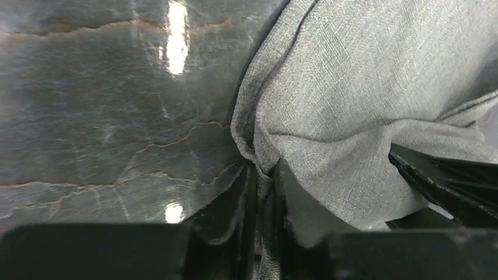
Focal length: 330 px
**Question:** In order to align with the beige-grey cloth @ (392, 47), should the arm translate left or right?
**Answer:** right

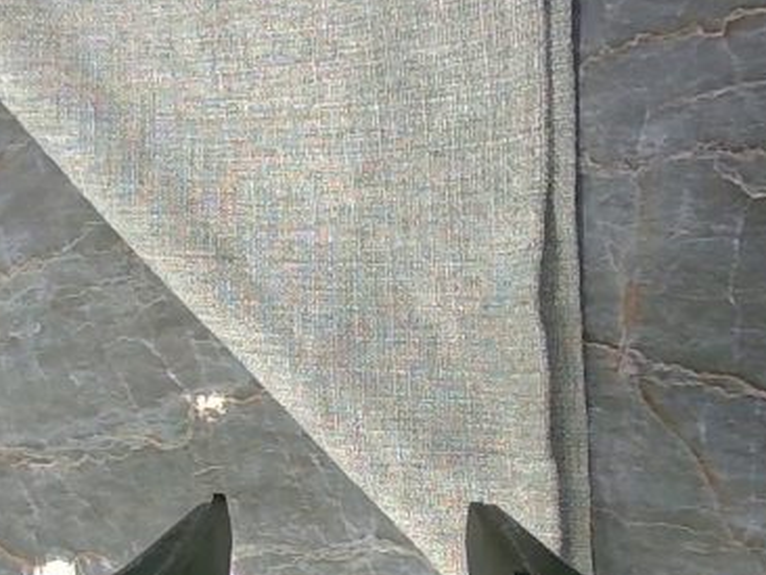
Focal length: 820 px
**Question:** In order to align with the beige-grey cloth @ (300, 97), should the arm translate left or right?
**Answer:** left

